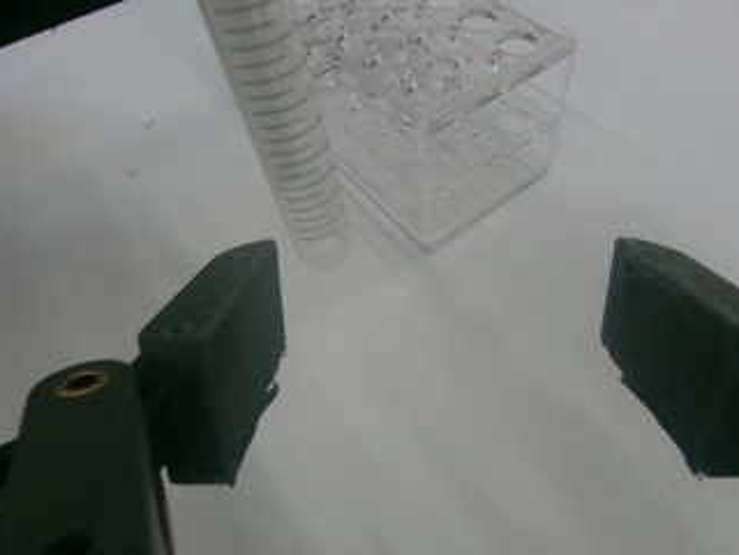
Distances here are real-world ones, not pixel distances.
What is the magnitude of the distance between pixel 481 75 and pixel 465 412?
13.0cm

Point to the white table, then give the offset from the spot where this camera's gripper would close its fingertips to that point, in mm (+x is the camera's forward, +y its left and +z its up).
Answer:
[659,149], offset (140, -134, 74)

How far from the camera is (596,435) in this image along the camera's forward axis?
178 millimetres

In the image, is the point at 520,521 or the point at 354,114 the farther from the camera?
the point at 354,114

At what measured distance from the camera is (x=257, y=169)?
278 mm

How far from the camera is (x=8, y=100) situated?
339mm

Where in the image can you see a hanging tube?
(287,139)

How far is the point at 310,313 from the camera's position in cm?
22.3

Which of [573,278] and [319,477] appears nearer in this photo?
[319,477]

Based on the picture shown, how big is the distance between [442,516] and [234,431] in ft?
0.396

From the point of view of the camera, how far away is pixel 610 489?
0.168m

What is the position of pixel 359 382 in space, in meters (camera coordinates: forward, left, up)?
(0.203, 0.004, -0.042)

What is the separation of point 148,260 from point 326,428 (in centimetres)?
12.6

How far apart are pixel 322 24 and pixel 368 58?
0.116ft

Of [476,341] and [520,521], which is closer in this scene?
[520,521]

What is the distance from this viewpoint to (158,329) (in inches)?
2.81

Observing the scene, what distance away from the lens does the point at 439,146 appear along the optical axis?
0.722ft

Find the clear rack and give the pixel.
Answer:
(437, 105)

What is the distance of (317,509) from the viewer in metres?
0.178

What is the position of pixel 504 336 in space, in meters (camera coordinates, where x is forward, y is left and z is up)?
(0.205, -0.056, -0.024)
